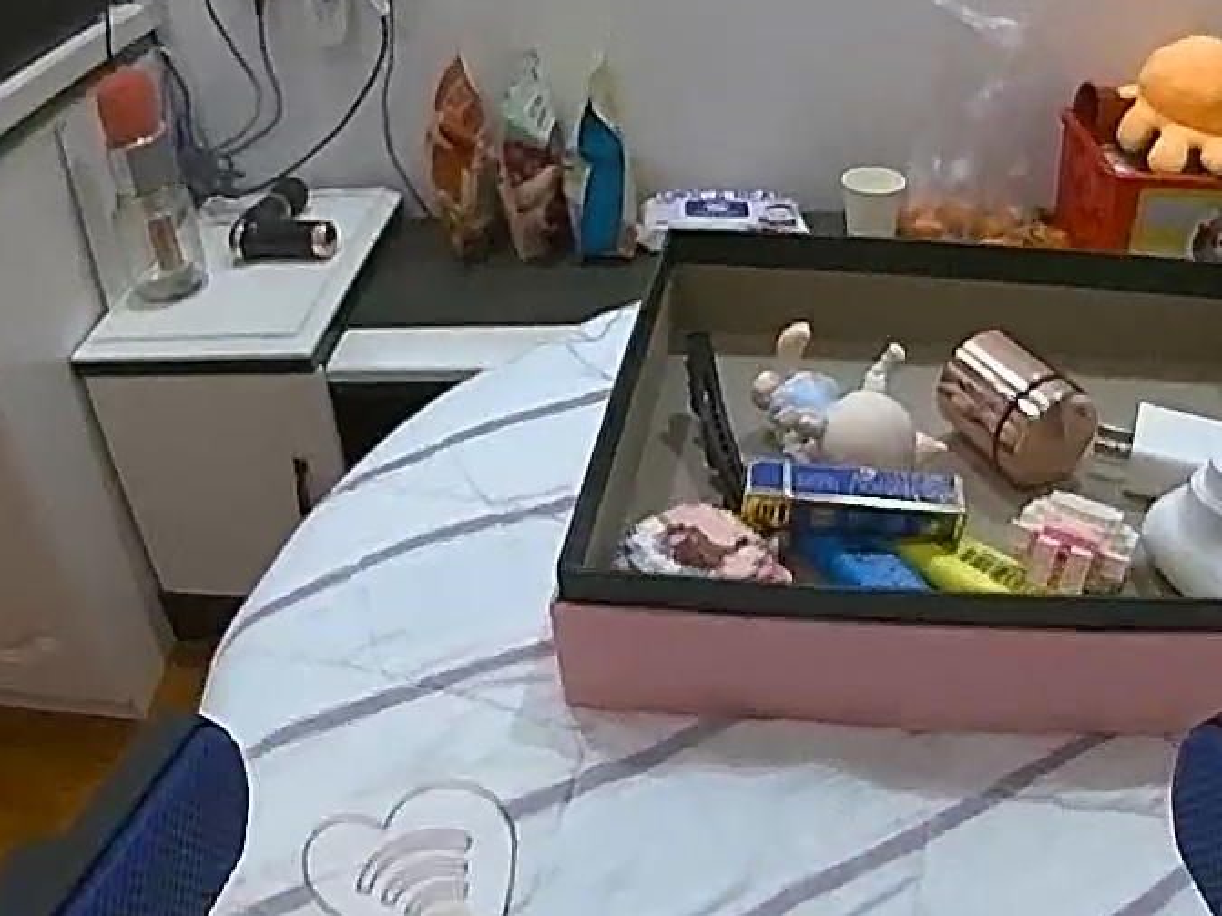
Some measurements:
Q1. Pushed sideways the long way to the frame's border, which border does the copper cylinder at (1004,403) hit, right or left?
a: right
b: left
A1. b: left

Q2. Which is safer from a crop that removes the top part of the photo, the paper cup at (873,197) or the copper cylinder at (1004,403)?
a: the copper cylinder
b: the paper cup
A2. a: the copper cylinder

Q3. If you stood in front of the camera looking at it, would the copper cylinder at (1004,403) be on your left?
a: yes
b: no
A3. a: yes

